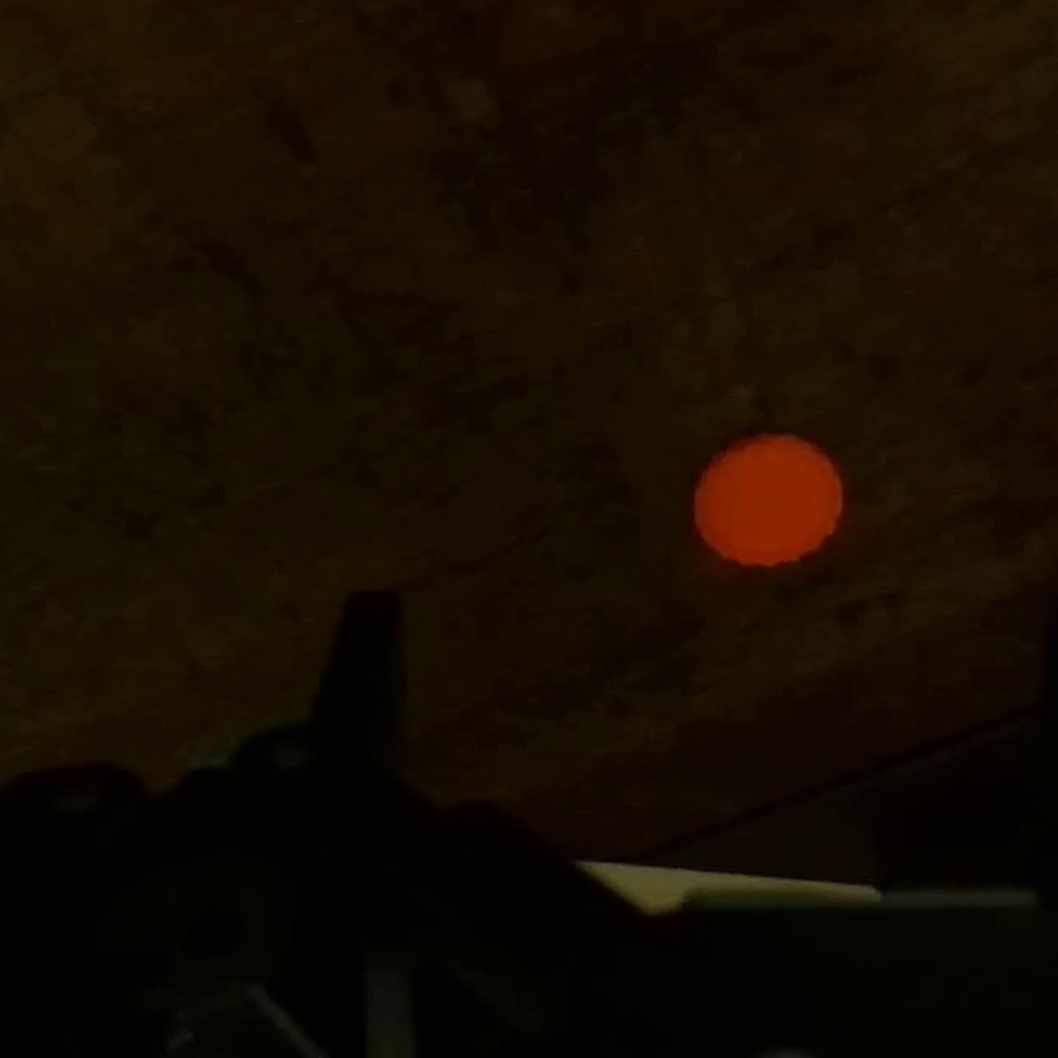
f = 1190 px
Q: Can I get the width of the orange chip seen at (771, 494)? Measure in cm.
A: Approximately 3.2 centimetres.
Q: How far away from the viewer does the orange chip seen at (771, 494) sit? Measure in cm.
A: The depth is 25.7 centimetres.
